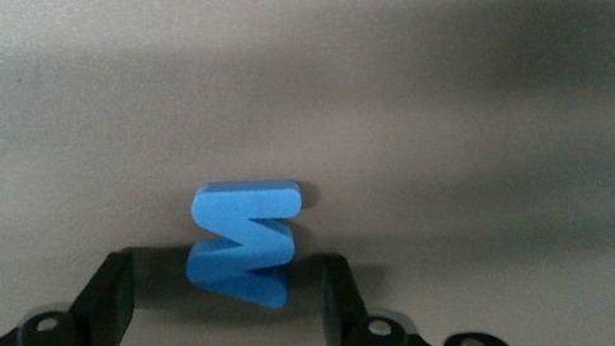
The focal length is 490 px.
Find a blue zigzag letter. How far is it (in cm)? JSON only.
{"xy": [245, 245], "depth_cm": 14.4}
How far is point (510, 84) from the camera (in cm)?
14.1
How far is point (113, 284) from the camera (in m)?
0.136
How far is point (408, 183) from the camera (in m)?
0.147
